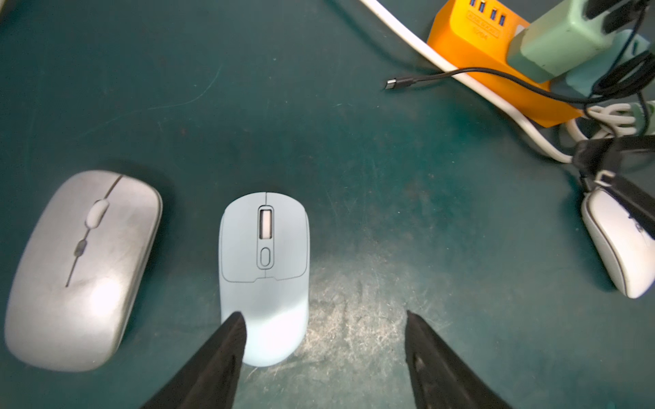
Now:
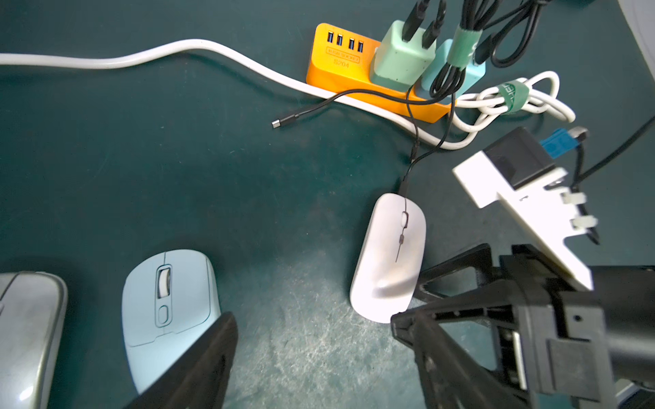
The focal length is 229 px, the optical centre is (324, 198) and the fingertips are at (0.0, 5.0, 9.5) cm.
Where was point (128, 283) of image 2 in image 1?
[226, 214]
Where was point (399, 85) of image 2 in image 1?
[541, 73]
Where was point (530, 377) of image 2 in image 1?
out of view
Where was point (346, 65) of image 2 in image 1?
[484, 37]
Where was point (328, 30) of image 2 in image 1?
out of view
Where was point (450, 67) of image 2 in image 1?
[645, 62]
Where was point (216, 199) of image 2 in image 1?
[316, 151]
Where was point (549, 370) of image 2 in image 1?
out of view
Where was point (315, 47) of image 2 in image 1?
[456, 7]
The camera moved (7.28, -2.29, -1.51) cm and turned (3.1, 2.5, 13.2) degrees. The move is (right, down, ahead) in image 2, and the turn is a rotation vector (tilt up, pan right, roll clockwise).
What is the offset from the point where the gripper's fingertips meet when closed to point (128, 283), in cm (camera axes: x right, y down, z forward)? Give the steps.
In image 1: (226, 214)
Lens distortion: small
Without the rotation = (226, 214) rotated by (-3.1, -2.5, -13.2) degrees = (221, 251)
Disparity in x = 221 - 128 = 93 px
Pixels from centre = 221 - 324 = -103 px
Depth = (focal length * move right - pixels from centre * move ahead) / disparity = (229 * 7.28 - (-103) * (-1.51)) / 93 = (1667.12 - 155.53) / 93 = 1511.59 / 93 = 16.3 cm
Right of the camera ~ -14.0 cm
Down from the camera ~ 5.6 cm
From the fingertips = (right, down, depth) - fingertips = (-14.0, 5.6, 16.3) - (0.0, 5.0, 9.5) = (-14.0, 0.6, 6.8) cm
Would the fingertips close on that exact spot? no
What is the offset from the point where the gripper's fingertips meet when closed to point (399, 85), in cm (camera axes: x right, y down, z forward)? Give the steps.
In image 1: (541, 73)
Lens distortion: small
Without the rotation = (541, 73) rotated by (-3.1, -2.5, -13.2) degrees = (486, 51)
Disparity in x = 486 - 399 = 87 px
Pixels from centre = 486 - 324 = 162 px
Depth = (focal length * move right - pixels from centre * move ahead) / disparity = (229 * 7.28 - 162 * (-1.51)) / 87 = (1667.12 - (-244.62)) / 87 = 1911.74 / 87 = 22.0 cm
Right of the camera ~ 7.3 cm
Down from the camera ~ -10.2 cm
From the fingertips = (right, down, depth) - fingertips = (7.3, -10.2, 22.0) - (0.0, 5.0, 9.5) = (7.3, -15.2, 12.5) cm
Would the fingertips close on that exact spot? no
